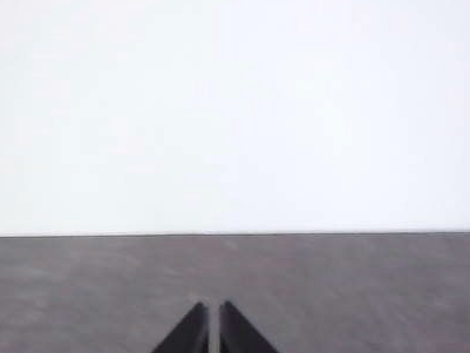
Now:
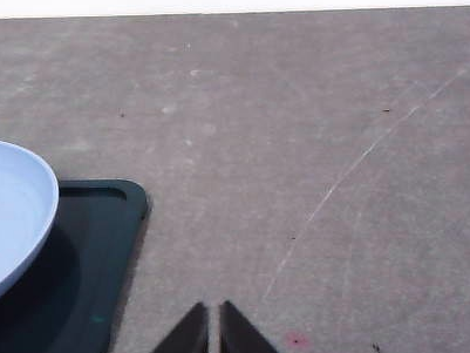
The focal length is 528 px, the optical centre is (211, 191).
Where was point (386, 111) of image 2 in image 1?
[371, 347]
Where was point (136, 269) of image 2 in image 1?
out of view
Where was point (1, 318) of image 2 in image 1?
out of view
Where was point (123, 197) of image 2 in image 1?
out of view
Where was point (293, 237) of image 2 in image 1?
out of view
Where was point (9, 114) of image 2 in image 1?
[20, 345]
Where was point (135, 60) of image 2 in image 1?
[139, 284]
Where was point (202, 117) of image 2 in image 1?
hidden
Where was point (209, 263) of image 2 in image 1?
out of view
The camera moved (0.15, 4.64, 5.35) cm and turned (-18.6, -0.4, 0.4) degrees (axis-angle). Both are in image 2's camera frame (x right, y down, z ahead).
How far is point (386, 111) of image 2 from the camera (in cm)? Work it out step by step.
Match in image 1: (371, 347)
Lens distortion: small
Corrected for the turn = (371, 347) rotated by (18.6, 0.4, -0.4) degrees = (369, 170)
Disparity in y = 170 - 111 = 59 px
Pixels from centre = 170 - 191 = -21 px
Depth = (focal length * move down - pixels from centre * move ahead) / disparity = (528 * 4.64 - (-21) * 5.35) / 59 = (2449.92 - (-112.35)) / 59 = 2562.27 / 59 = 43.4 cm
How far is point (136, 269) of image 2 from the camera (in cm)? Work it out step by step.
Match in image 1: out of view, so can't triangulate
Estimated depth ≈ 29.8 cm
